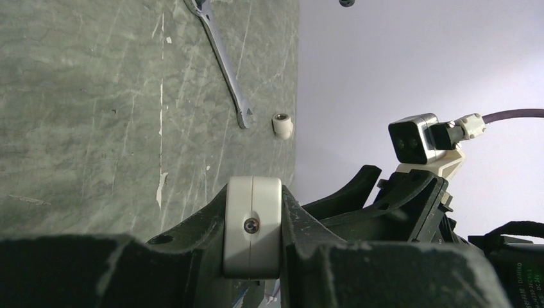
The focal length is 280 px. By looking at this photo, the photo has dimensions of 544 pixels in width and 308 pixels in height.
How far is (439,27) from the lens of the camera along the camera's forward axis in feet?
2.370

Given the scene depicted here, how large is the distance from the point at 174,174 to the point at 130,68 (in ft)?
0.335

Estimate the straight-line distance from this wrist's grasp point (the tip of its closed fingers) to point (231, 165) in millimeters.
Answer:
244

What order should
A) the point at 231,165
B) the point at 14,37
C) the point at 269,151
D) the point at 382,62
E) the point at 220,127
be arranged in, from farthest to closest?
the point at 382,62
the point at 269,151
the point at 231,165
the point at 220,127
the point at 14,37

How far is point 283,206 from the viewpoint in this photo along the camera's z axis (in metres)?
0.106

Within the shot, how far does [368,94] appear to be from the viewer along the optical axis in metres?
0.781

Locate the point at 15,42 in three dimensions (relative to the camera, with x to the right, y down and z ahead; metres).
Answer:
(-0.128, -0.057, 0.137)

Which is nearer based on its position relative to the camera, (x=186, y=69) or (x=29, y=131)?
(x=29, y=131)

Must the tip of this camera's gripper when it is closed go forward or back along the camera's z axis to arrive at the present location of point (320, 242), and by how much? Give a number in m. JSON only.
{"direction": "back", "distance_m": 0.075}

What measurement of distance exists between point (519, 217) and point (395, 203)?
0.744 meters

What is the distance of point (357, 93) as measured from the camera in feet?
2.593

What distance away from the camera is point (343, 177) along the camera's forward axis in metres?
0.809

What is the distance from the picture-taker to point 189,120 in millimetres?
286

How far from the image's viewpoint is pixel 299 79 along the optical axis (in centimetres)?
83.9

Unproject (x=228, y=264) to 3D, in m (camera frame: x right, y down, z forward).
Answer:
(-0.014, 0.035, 0.088)

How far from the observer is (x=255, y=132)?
477mm

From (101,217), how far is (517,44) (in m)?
0.923

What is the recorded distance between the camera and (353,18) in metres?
0.789

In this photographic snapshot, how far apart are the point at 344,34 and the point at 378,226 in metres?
0.735

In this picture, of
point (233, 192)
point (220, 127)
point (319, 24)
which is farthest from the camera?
point (319, 24)

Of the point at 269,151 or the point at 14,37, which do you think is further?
the point at 269,151

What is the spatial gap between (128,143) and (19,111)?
74 mm

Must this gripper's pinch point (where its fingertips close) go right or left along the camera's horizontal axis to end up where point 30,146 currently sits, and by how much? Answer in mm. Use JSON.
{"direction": "left", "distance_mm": 122}

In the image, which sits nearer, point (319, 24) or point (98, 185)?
point (98, 185)

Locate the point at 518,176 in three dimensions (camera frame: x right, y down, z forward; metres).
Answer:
(0.620, 0.053, 0.686)

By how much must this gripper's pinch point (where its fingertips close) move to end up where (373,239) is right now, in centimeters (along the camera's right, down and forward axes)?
(8.0, 4.3, 4.9)

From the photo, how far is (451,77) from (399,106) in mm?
142
